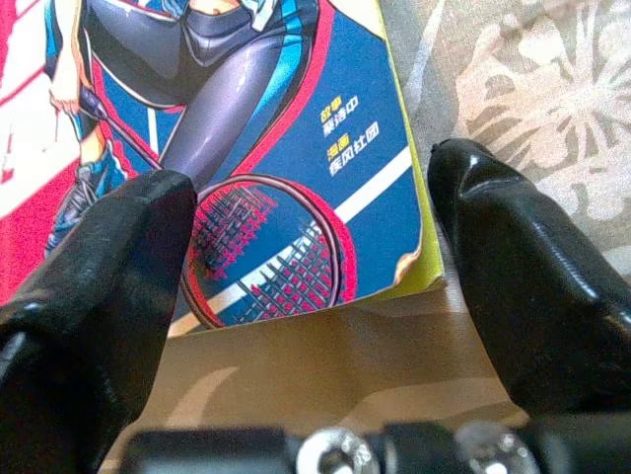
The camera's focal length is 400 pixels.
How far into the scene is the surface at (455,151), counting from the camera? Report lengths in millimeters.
88

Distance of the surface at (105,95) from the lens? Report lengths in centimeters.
12.6

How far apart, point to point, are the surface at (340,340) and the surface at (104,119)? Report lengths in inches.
3.9

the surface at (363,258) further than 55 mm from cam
yes

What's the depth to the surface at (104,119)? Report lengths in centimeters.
12.4

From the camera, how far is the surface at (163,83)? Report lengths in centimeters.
11.7

